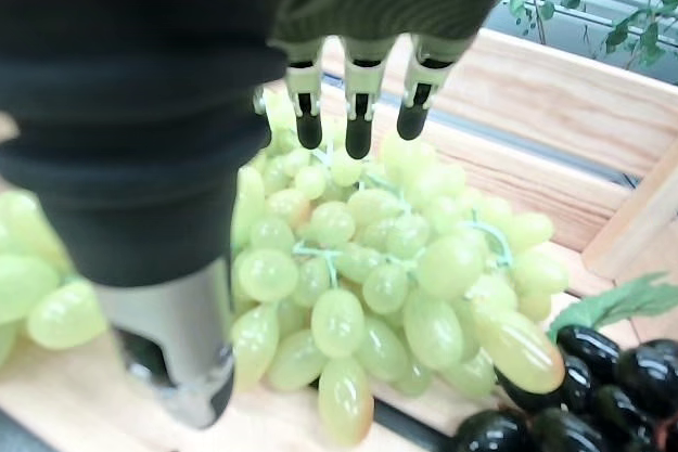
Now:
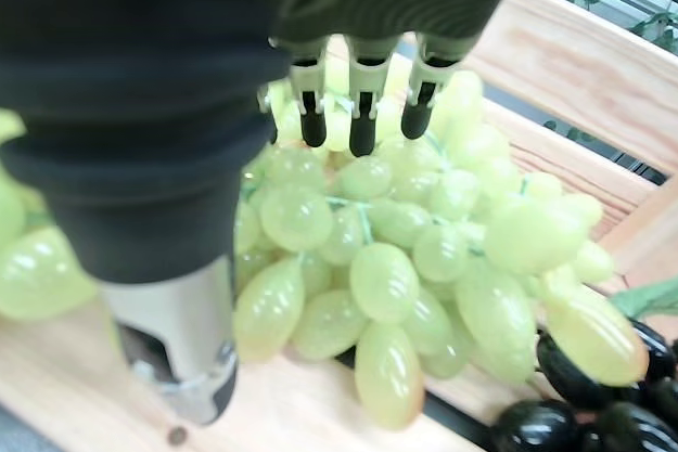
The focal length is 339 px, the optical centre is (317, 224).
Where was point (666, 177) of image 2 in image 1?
[638, 180]
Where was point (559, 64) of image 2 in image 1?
[512, 91]
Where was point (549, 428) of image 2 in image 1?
[501, 435]
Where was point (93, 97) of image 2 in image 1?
on the gripper
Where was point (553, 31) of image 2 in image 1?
[501, 64]
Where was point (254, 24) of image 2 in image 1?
on the gripper
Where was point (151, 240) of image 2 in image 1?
on the gripper
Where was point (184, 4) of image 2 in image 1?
on the gripper
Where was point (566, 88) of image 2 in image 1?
[524, 111]
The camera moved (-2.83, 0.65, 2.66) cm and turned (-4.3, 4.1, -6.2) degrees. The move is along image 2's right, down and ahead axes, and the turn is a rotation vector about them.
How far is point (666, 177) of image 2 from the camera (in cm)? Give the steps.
Match in image 1: (638, 180)
Lens distortion: small
Corrected for the turn = (638, 180) rotated by (4.3, -4.1, 6.2) degrees = (601, 189)
Parallax in x = 601 - 666 = -65 px
Pixels from centre = 601 - 317 = 284 px
Depth = (focal length · move right - pixels from centre · move ahead) / parallax = (339 · (-2.83) - 284 · 2.66) / (-65) = (-959.37 - 755.44) / (-65) = -1714.81 / (-65) = 26.4 cm
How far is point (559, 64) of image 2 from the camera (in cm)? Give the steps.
Match in image 1: (512, 91)
Lens distortion: small
Corrected for the turn = (512, 91) rotated by (4.3, -4.1, 6.2) degrees = (500, 87)
Parallax in x = 500 - 559 = -59 px
Pixels from centre = 500 - 317 = 183 px
Depth = (focal length · move right - pixels from centre · move ahead) / parallax = (339 · (-2.83) - 183 · 2.66) / (-59) = (-959.37 - 486.78) / (-59) = -1446.15 / (-59) = 24.5 cm
